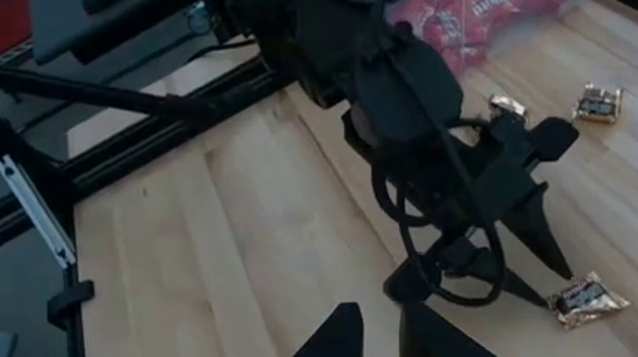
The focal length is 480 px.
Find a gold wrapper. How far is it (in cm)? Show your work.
Pixel: (583, 302)
Endpoints: (559, 319), (607, 290)
Size in the image = √((607 - 559)² + (319 - 290)²) = 56 px
True size ≈ 4.4 cm
Distance = focal length · true size / size in the image = 480 · 4.4 / 56 = 37.7 cm
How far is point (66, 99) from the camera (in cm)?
56.5
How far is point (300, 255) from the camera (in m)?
0.497
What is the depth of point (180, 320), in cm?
49.9
